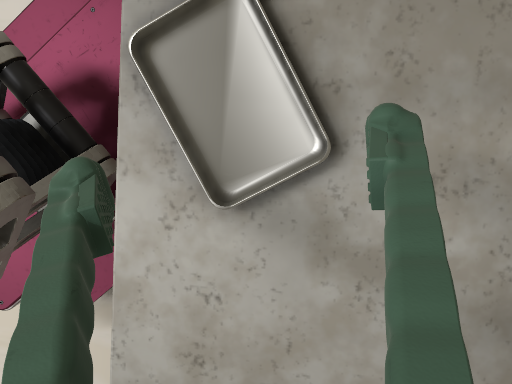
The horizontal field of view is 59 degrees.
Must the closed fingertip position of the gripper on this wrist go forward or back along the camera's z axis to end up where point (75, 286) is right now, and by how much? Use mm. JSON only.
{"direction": "back", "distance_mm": 68}

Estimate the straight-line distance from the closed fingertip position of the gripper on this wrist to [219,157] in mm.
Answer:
94

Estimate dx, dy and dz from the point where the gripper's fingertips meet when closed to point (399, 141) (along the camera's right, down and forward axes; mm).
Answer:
(53, -4, -29)

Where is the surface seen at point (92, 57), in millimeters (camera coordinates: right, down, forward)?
(-294, -242, 816)

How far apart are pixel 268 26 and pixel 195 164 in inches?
3.33

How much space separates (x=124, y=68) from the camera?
264 mm

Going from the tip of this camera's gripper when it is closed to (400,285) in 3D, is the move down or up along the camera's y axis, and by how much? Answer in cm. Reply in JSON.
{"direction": "down", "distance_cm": 3.0}

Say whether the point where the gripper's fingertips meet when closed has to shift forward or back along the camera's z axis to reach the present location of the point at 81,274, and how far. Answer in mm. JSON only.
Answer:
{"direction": "back", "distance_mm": 59}

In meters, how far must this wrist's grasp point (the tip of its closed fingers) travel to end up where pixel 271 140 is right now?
0.09

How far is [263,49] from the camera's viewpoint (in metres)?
0.25

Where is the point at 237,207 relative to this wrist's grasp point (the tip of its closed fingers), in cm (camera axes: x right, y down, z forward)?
(-0.4, 2.2, 9.9)

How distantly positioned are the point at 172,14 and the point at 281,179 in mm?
107

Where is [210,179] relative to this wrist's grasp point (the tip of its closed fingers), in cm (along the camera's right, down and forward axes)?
(-1.9, 0.5, 9.4)

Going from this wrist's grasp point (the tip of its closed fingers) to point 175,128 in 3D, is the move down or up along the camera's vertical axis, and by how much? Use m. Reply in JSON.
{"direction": "up", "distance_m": 0.023}

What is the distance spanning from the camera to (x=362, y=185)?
26.4 centimetres

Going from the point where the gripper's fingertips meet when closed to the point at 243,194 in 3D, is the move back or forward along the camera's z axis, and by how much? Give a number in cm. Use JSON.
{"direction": "forward", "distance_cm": 9.3}

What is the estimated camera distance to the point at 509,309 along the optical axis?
269 millimetres

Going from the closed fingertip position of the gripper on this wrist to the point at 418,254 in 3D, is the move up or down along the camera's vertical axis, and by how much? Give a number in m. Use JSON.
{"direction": "down", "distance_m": 0.025}

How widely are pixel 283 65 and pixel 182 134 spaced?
0.227ft

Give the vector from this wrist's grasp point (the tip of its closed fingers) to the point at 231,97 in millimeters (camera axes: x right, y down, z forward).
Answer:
(-6, -42, 87)
